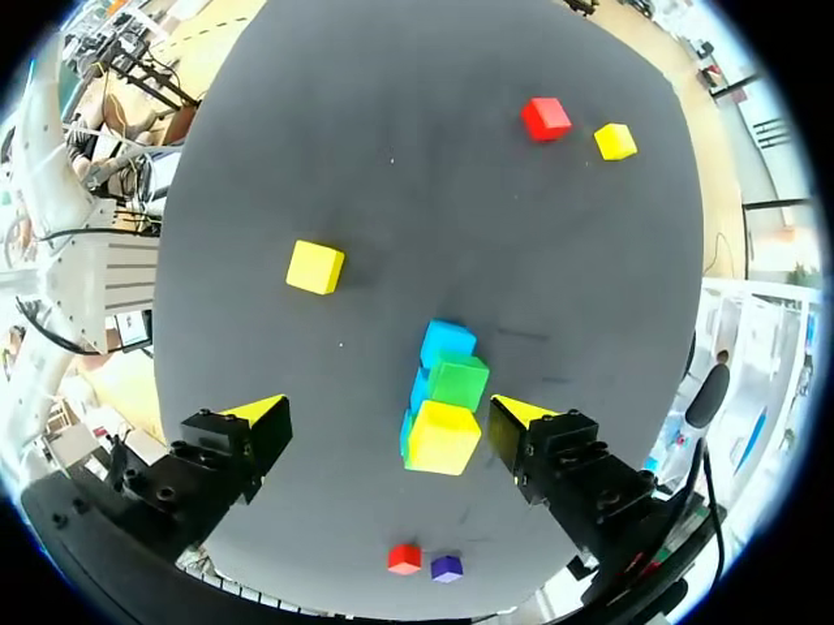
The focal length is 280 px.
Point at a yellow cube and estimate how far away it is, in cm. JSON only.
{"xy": [314, 270], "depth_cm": 17.7}
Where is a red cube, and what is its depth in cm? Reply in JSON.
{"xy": [545, 117], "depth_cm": 16.4}
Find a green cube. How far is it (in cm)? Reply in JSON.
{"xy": [459, 376], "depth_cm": 15.5}
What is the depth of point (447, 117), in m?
0.193
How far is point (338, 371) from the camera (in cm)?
21.6
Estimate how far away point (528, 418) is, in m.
0.080
